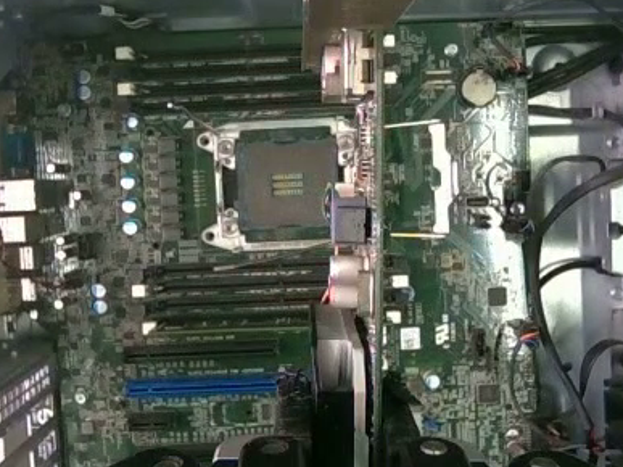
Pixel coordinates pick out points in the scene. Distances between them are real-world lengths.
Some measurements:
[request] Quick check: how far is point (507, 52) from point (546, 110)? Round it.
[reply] 2in
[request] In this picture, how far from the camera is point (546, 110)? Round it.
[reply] 15in
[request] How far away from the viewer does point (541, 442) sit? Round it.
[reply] 15in
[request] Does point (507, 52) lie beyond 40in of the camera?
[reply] no
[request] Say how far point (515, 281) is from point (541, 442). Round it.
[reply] 4in
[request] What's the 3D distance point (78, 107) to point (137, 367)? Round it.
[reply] 6in
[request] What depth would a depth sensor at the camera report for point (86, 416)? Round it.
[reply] 15in
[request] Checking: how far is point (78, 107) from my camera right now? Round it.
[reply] 15in
